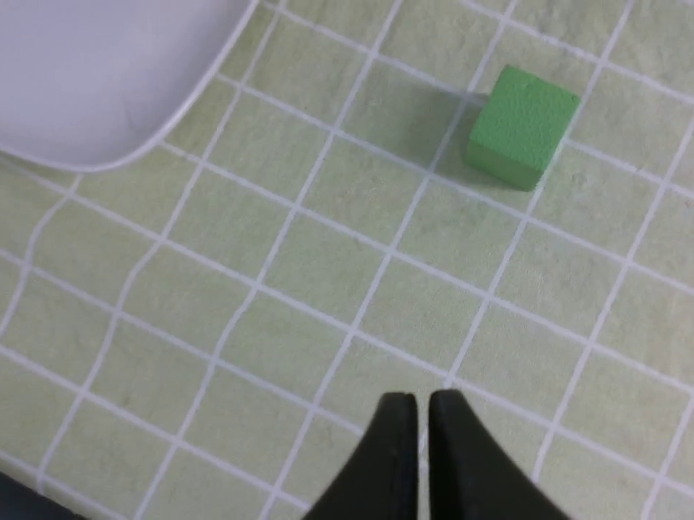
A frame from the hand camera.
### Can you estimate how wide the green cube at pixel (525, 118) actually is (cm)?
Side to side, the width of the green cube at pixel (525, 118) is about 3.3 cm.

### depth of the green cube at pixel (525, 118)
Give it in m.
The green cube at pixel (525, 118) has a depth from the camera of 0.264 m.

